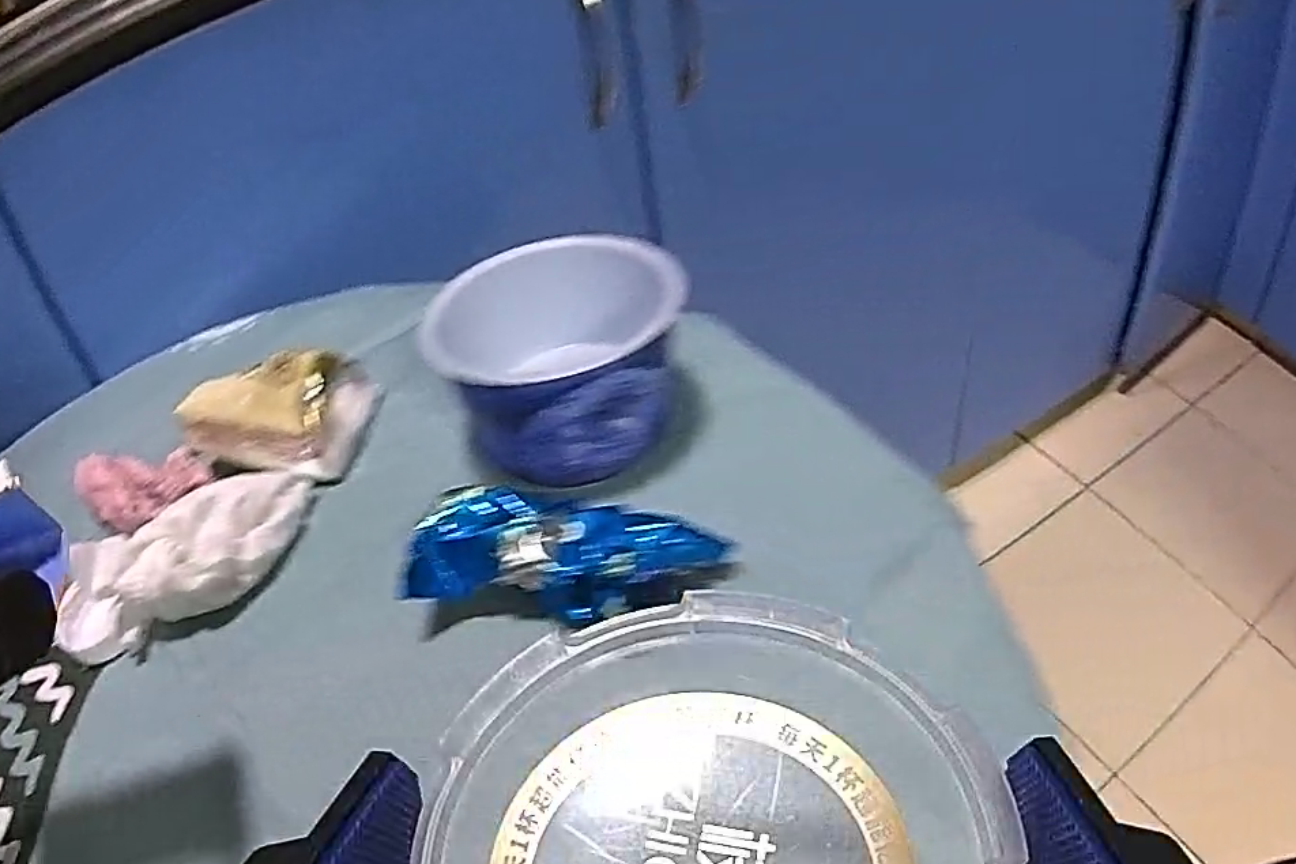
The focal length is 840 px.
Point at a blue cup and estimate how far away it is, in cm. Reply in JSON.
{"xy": [564, 380], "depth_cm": 23.6}
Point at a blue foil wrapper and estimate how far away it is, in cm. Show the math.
Position in the image: (564, 550)
Endpoints: (410, 536), (699, 582)
Size in the image = sqrt((699 - 410)^2 + (582 - 536)^2) = 293 px
Physical size: about 8.5 cm
Depth = focal length * physical size / size in the image = 840 * 8.5 / 293 = 24.4 cm
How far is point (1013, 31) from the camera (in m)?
0.618
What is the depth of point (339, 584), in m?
0.255
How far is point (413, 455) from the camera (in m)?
0.295
